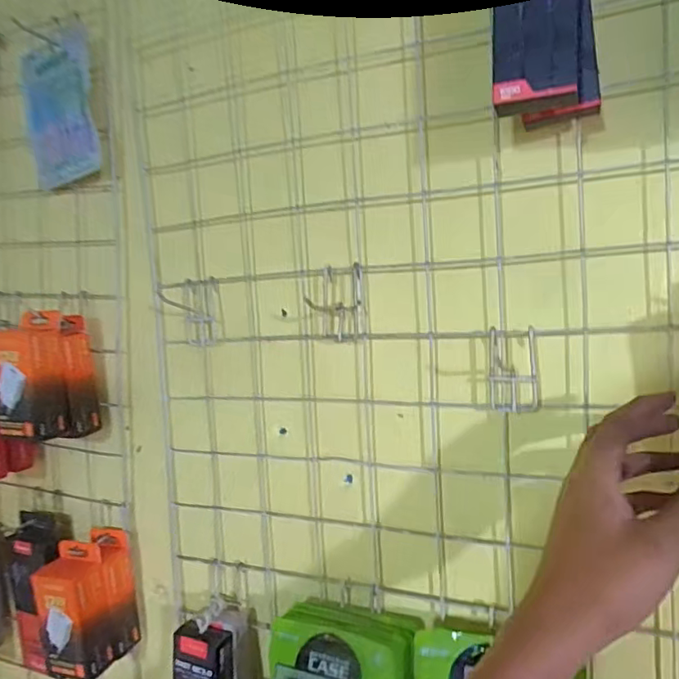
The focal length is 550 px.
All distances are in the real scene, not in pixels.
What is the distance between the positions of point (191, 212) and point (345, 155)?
168mm

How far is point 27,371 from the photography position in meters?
0.522

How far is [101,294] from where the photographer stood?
1.945ft

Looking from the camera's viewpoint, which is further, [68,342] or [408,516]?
[68,342]

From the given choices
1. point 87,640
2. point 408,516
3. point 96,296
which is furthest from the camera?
point 96,296

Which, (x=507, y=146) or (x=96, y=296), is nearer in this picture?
(x=507, y=146)

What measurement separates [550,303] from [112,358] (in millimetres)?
443

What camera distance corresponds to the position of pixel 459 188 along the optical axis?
0.445 m

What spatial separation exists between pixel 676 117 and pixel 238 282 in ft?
1.240

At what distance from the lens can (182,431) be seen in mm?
566

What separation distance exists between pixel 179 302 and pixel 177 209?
93 millimetres

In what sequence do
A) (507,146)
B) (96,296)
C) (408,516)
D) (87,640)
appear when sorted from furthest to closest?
(96,296)
(87,640)
(408,516)
(507,146)

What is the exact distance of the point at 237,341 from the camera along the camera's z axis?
1.743 feet

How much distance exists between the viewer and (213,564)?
0.550 m

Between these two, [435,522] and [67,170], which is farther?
[67,170]

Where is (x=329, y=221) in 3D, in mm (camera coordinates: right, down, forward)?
(-9, -105, 486)

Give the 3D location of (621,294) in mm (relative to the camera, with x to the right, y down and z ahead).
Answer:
(211, -34, 409)

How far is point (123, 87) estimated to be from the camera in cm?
55.0

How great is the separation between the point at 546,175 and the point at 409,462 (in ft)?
0.850

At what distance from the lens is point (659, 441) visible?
402 millimetres

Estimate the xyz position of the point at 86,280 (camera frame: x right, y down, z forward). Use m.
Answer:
(-0.276, -0.065, 0.596)

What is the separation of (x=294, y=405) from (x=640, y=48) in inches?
15.51

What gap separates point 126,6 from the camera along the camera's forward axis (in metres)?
0.537
